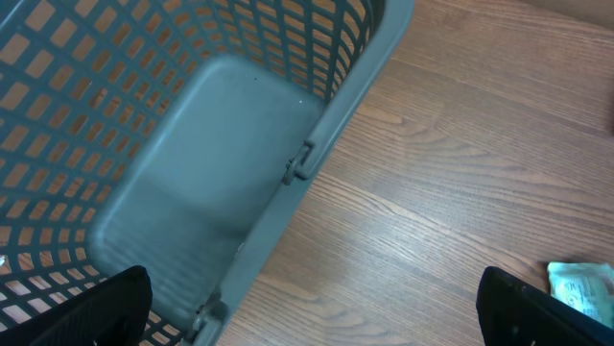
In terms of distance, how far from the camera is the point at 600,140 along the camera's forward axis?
438 millimetres

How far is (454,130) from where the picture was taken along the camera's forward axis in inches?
18.03

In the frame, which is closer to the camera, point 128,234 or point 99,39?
point 99,39

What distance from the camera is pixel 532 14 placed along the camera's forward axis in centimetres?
48.2

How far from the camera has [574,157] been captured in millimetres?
437

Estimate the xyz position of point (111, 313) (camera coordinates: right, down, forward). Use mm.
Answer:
(-49, 35, 77)

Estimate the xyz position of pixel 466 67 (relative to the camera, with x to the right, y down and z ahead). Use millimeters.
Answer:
(243, -163, 475)

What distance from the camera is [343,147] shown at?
0.466 m

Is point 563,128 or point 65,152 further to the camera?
point 563,128

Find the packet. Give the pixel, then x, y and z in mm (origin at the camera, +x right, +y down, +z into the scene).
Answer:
(580, 286), at (346, 143, 391)

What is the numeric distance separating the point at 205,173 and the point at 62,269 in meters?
0.205

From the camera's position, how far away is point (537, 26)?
47.8 cm

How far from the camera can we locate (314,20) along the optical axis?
1.080 feet

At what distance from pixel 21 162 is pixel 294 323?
36.4 cm

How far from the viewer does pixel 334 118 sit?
180 mm

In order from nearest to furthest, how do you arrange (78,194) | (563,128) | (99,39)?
(99,39) < (78,194) < (563,128)

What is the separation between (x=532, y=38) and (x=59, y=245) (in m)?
0.727

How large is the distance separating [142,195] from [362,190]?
0.322 meters
